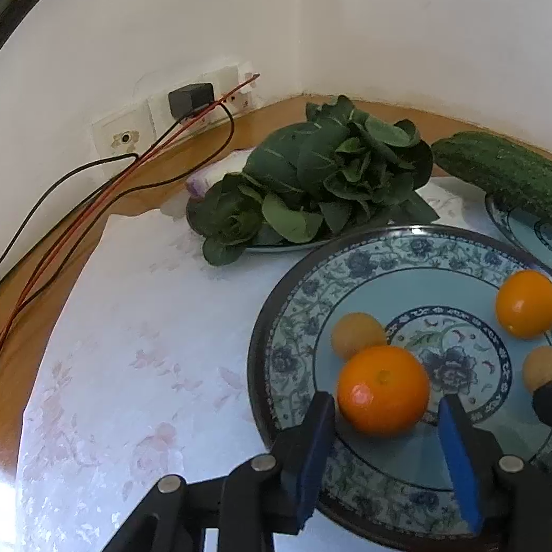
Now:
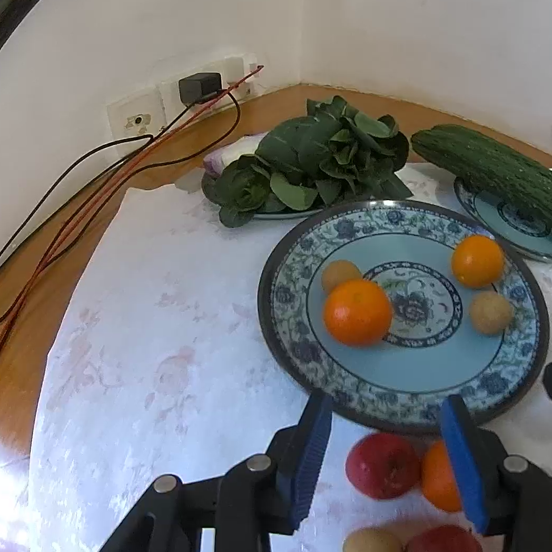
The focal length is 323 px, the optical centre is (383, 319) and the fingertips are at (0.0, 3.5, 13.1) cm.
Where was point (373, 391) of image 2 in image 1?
[406, 492]
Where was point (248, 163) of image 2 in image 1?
[235, 183]
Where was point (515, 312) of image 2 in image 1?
out of view
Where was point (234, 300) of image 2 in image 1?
[221, 363]
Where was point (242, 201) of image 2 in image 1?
[230, 232]
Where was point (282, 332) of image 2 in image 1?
[282, 415]
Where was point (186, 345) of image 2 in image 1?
[166, 422]
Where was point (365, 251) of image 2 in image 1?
[385, 294]
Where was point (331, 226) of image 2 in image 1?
[342, 262]
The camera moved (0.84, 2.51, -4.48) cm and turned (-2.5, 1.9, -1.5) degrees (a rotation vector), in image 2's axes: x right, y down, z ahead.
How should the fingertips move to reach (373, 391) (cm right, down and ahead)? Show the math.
Same point in image 1: (406, 492)
Lens distortion: too large to triangulate
Depth ≈ 15.7 cm
Right of the camera = (x − centre x) × depth / focal length = (373 − 383) × 15.7 / 323 = -0.5 cm
Down from the camera = (y − centre y) × depth / focal length = (391 − 319) × 15.7 / 323 = 3.5 cm
From the fingertips = (right, down, depth) − fingertips = (-0.5, 3.5, 15.7) − (0.0, 3.5, 13.1) = (-0.5, 0.0, 2.6) cm
Would closing now pinch that exact spot? no
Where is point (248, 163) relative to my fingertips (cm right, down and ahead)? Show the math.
Same point in image 1: (235, 183)
Lens distortion: too large to triangulate
Depth ≈ 20.2 cm
Right of the camera ≈ -9.9 cm
Down from the camera ≈ -11.4 cm
From the fingertips = (right, down, depth) − fingertips = (-9.9, -11.4, 20.2) − (0.0, 3.5, 13.1) = (-9.9, -14.9, 7.1) cm
Would closing now pinch that exact spot? no
